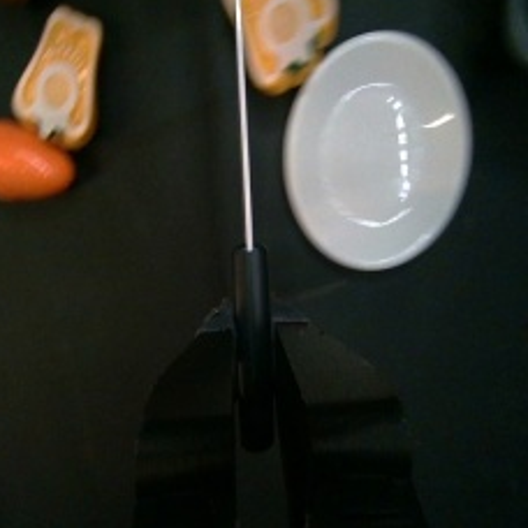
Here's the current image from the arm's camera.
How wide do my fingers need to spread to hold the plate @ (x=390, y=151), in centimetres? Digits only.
10.6
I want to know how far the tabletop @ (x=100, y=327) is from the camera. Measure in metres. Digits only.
0.256
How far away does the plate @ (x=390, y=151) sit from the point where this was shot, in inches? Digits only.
8.4
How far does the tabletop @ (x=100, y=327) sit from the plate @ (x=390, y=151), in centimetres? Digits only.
20.8
